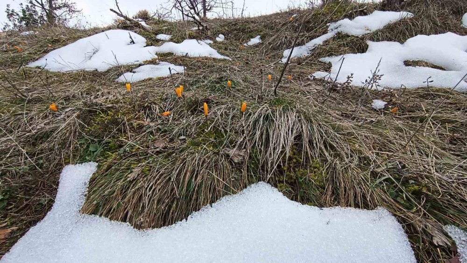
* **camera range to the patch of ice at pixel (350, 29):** 2.07 m
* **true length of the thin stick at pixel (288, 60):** 0.36 m
